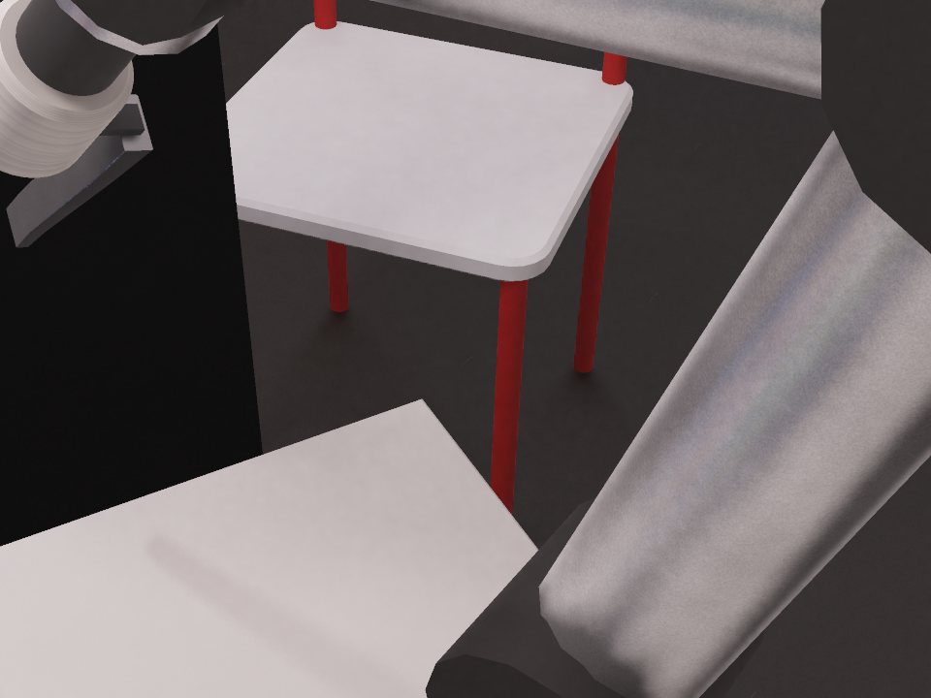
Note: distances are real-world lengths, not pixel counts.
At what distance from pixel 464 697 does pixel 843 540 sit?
16.5 cm

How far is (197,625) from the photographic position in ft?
2.251

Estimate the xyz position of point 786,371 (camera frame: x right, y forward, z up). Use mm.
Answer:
(82, 340, -6)

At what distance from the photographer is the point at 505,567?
2.364 ft

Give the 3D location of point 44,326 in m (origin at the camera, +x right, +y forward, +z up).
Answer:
(-0.342, 1.085, 0.019)

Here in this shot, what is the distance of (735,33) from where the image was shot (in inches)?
11.93

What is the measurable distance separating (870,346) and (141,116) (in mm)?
396

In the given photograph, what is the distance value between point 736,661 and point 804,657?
1087 millimetres

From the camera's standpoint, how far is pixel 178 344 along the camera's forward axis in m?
1.165

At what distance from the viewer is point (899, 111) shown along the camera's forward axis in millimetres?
266

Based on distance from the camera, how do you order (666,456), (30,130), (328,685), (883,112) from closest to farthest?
1. (883,112)
2. (666,456)
3. (30,130)
4. (328,685)

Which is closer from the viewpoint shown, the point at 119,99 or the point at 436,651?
the point at 119,99

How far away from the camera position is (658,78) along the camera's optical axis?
101.03 inches

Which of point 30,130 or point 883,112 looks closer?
point 883,112

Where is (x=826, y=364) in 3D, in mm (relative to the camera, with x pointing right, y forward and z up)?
(89, 330, -4)

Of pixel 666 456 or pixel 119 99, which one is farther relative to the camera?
pixel 119 99

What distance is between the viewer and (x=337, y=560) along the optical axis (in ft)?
2.367

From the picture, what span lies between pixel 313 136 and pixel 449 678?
1.086 meters

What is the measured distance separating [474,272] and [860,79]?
1.085 metres

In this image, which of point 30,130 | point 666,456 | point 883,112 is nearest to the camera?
point 883,112

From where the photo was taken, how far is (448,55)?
165.3 cm

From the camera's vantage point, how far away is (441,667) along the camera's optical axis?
489mm

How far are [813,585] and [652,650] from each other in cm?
124.5
